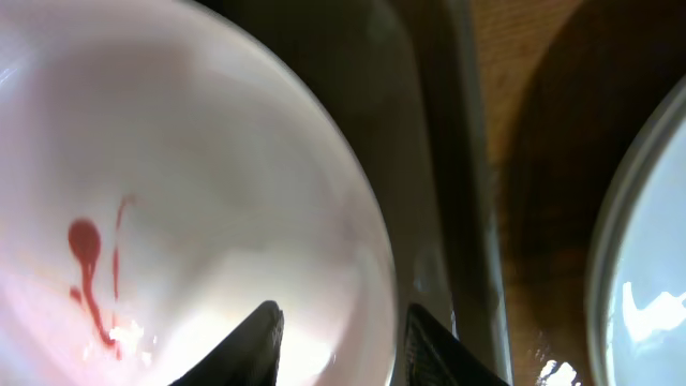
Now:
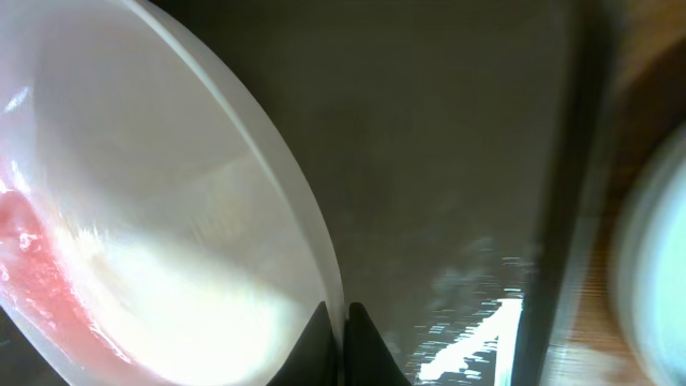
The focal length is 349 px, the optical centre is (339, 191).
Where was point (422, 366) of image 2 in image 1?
out of view
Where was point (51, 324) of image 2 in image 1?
out of view
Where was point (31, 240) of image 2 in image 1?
out of view
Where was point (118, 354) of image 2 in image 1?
out of view
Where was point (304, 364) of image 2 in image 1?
on the gripper
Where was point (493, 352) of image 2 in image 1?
out of view
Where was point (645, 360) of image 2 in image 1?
out of view
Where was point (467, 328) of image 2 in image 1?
out of view
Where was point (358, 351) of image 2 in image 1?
on the gripper
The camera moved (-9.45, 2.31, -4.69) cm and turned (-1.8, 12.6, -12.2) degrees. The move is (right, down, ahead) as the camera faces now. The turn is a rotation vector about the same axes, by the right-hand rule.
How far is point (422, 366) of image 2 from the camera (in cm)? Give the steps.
Match in image 1: out of view, so can't triangulate
Estimated depth ≈ 18.3 cm
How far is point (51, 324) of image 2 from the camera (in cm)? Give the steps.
Match in image 1: out of view, so can't triangulate
Estimated depth ≈ 14.3 cm
